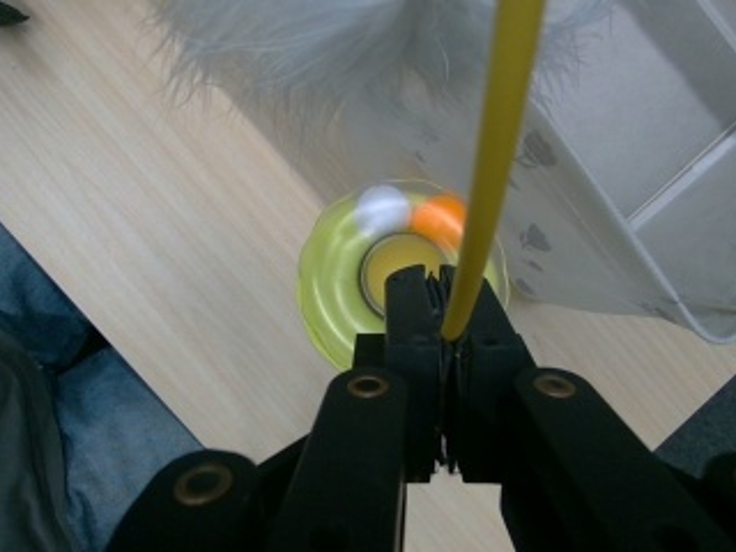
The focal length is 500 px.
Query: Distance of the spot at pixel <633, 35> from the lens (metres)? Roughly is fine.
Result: 0.40 metres
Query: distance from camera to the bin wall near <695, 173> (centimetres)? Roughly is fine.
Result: 40 centimetres
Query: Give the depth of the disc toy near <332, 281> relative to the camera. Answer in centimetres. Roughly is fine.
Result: 17 centimetres
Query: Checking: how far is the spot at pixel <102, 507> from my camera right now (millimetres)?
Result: 415 millimetres
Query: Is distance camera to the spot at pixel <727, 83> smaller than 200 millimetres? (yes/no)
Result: no
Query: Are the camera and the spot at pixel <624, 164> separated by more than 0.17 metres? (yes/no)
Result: yes
